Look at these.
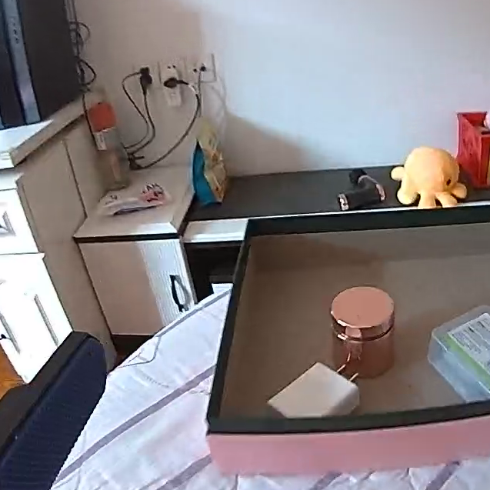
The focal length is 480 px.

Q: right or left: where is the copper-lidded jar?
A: right
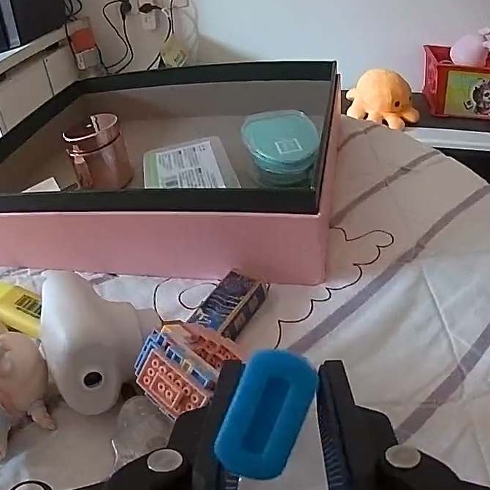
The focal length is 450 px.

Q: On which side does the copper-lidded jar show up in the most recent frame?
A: left
